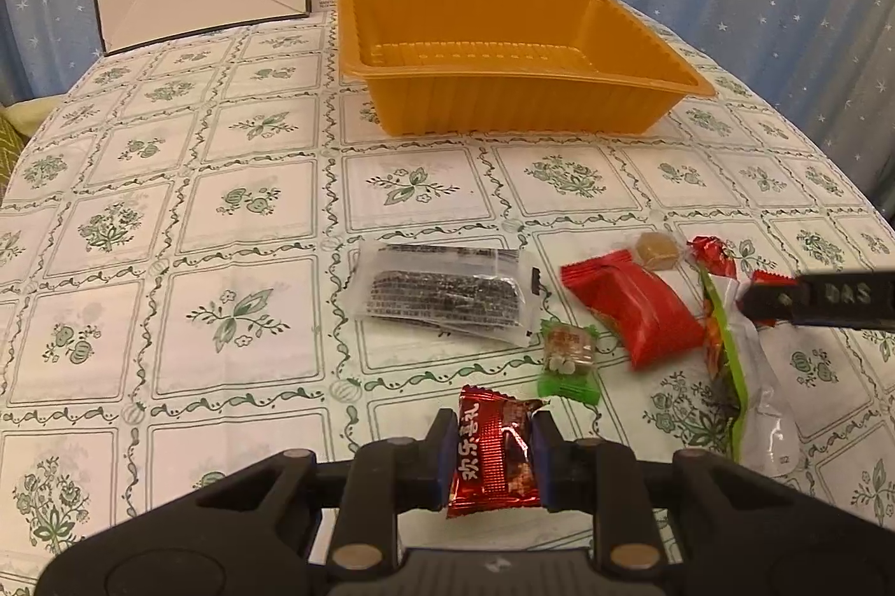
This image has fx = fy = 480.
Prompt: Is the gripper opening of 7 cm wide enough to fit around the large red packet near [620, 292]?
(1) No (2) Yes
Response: 2

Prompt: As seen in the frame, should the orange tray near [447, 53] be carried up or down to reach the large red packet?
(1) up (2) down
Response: 2

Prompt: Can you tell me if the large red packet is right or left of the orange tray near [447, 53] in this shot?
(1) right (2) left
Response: 1

